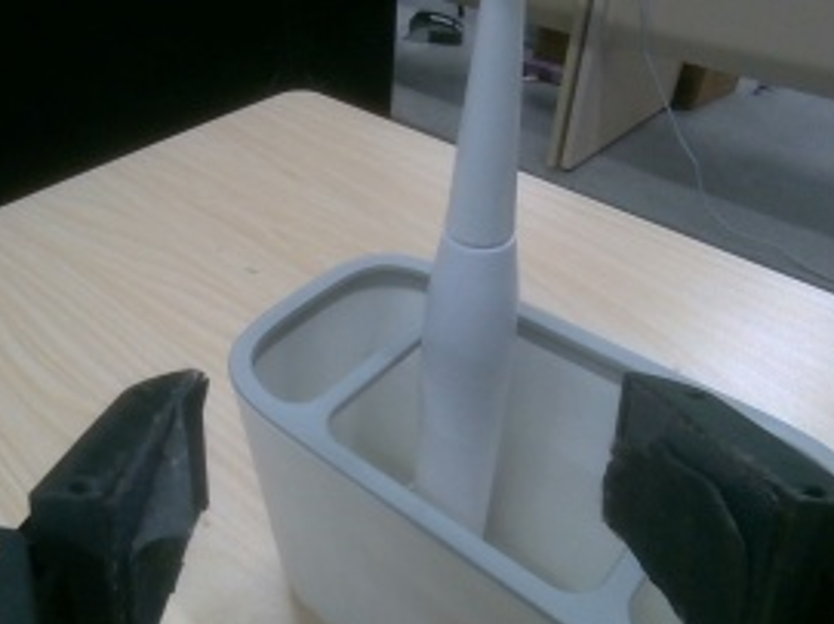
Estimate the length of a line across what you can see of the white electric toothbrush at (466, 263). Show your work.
True span: about 1.7 cm
Edges: (437, 260), (514, 269)
Span in the image = sqrt((514 - 437)^2 + (269 - 260)^2) = 78 px
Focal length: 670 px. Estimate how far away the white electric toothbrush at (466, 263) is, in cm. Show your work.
Depth = focal length * true span / span in the image = 670 * 1.7 / 78 = 14.6 cm
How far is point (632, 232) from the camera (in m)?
0.418
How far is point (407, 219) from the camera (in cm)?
43.4
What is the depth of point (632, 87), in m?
1.675
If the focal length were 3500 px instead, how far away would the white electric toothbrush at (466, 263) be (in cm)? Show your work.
Depth = focal length * true span / span in the image = 3500 * 1.7 / 78 = 76.3 cm
